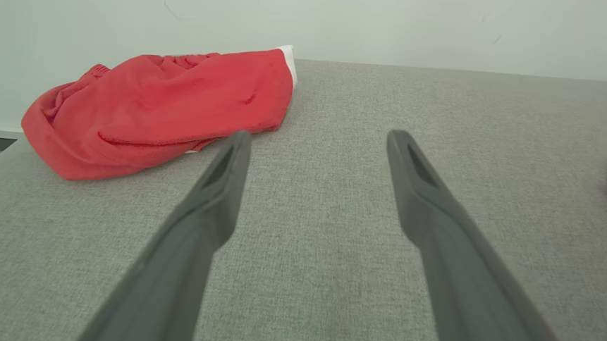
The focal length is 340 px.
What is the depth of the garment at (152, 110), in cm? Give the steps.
Real size ≈ 22.3 cm
Edges: (27, 138), (294, 80)
Apparent size = √((294 - 27)² + (138 - 80)²) = 273 px
Depth = focal length · real size / apparent size = 340 · 22.3 / 273 = 27.8 cm
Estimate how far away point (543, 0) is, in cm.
54.9
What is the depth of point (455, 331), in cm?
6.4
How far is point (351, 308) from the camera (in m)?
0.184
